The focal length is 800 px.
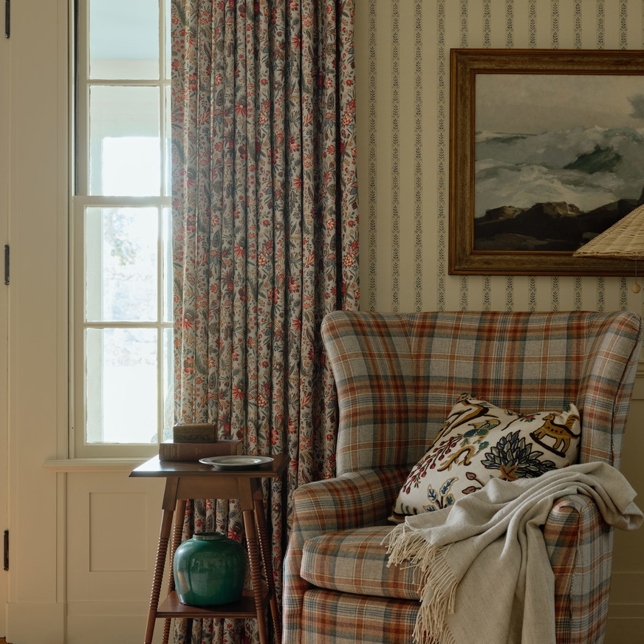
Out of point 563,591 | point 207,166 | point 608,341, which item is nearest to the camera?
point 563,591

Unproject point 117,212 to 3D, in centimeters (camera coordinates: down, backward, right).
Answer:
(-40, -294, -75)

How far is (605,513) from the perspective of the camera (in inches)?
78.7

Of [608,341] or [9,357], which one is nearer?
[608,341]

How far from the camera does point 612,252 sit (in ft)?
8.00

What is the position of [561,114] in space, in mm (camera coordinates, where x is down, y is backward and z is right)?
(-741, -2840, 857)

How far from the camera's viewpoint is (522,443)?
2198 millimetres

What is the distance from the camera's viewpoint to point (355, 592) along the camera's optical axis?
197cm

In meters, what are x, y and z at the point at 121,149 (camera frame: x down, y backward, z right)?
(-0.63, -2.94, -0.73)

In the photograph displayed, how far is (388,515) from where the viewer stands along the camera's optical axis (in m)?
2.39

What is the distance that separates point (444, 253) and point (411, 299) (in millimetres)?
202

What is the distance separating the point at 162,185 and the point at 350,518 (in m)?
1.42

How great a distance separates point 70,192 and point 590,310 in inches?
75.4

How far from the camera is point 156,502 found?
2.84 meters

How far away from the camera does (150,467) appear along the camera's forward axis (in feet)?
7.62

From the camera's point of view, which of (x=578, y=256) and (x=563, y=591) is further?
(x=578, y=256)

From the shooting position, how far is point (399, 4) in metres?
2.86

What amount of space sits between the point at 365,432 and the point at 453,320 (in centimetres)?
48

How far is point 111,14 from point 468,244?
155 cm

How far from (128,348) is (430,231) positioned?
1.18 m

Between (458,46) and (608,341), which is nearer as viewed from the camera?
(608,341)

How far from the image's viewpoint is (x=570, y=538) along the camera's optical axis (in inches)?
72.2

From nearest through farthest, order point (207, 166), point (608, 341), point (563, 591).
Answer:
point (563, 591) < point (608, 341) < point (207, 166)
